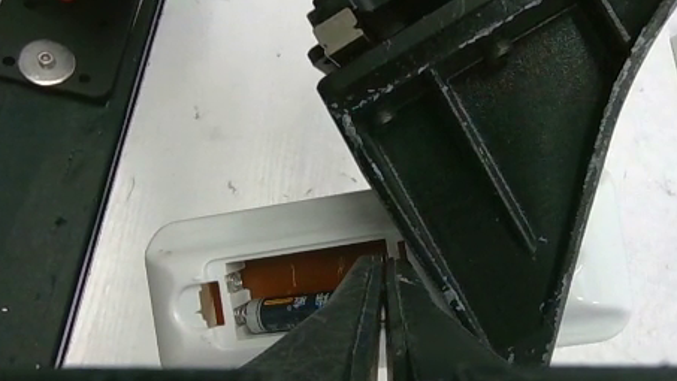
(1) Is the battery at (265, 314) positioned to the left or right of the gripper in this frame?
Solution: left
